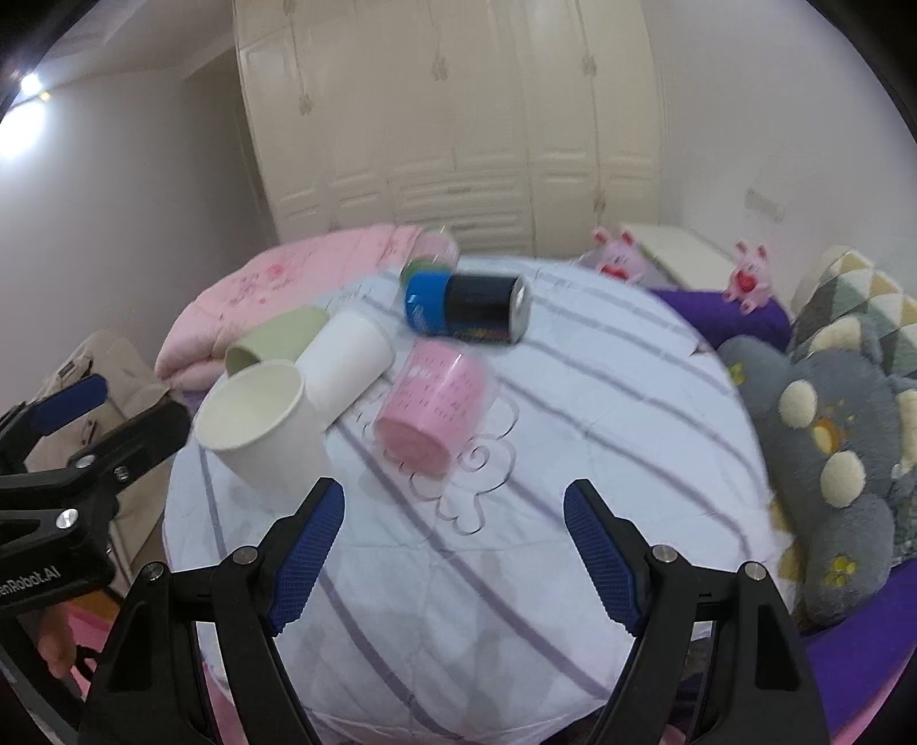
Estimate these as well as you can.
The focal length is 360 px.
**Knock the pink cup seen at [434, 407] into the white cup seen at [256, 443]: which way does the white cup seen at [256, 443] go on camera, right or left?**
Left.

**If this photo were rotated a quarter turn counterclockwise, would the pink cup seen at [434, 407] end up below or above the white cup seen at [256, 443]?**
Above.

